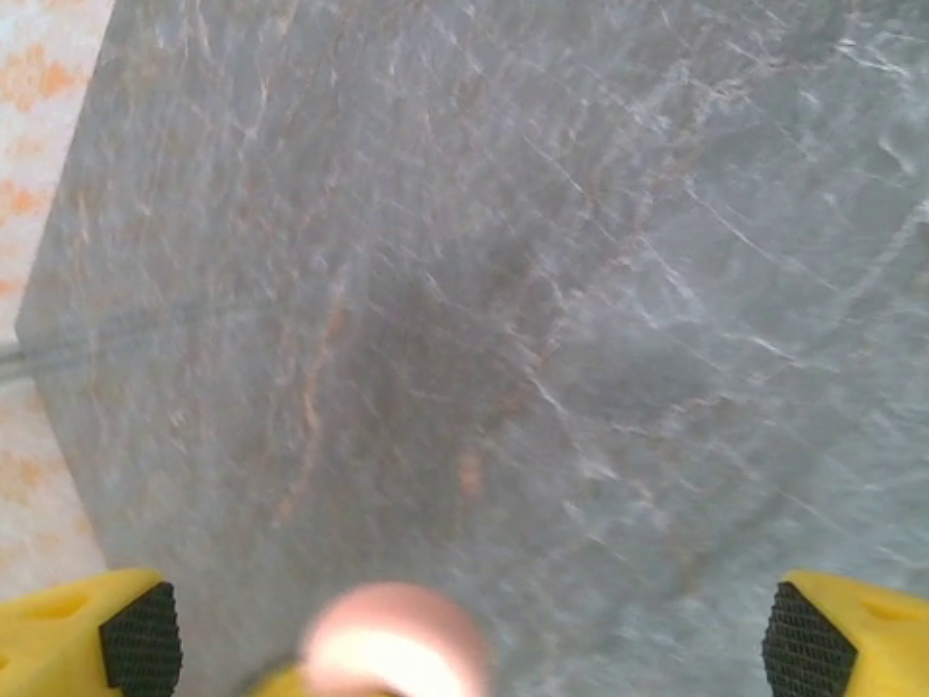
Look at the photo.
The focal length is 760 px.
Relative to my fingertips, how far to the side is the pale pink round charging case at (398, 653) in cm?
1.8 cm to the left.
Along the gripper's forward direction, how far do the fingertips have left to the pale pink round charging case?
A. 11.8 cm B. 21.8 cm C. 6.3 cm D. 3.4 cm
C.
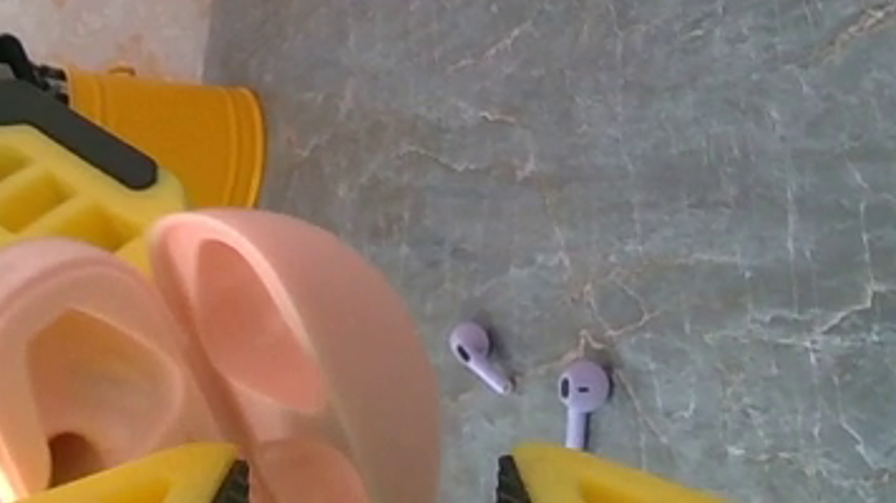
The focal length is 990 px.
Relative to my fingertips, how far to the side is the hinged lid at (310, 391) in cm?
0.6 cm to the left.
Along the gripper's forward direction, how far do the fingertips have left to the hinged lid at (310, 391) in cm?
0.9 cm.
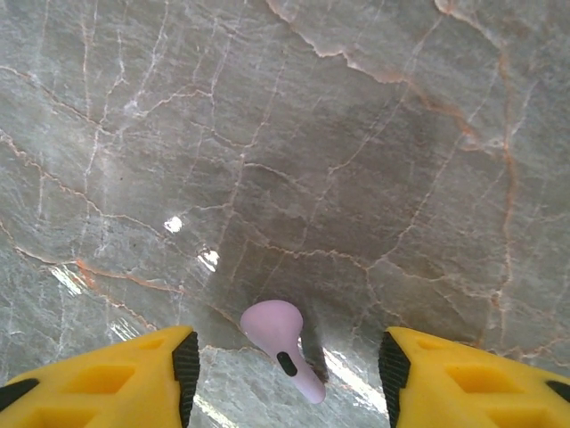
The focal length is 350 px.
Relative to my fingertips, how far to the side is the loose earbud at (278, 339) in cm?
0.3 cm to the left.
